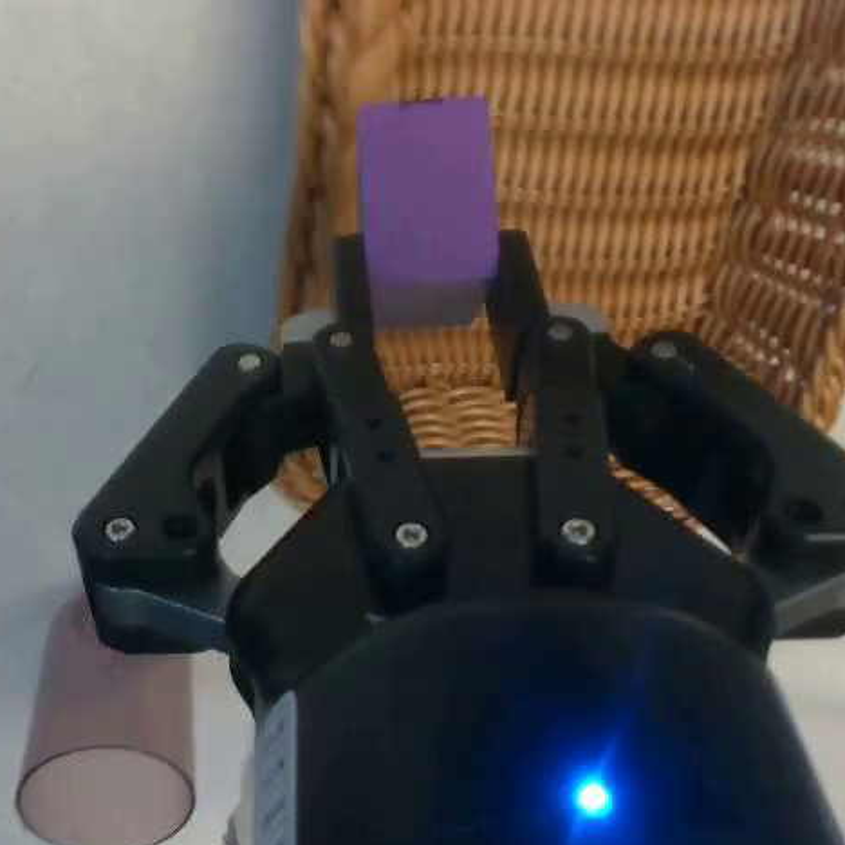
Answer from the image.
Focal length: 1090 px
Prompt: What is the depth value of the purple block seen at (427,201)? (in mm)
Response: 212 mm

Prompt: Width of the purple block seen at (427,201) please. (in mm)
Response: 26 mm

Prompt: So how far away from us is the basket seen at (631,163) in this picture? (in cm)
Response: 38 cm

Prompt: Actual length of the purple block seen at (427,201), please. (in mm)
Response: 44 mm

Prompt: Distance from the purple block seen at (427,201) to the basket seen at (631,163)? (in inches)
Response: 8 in

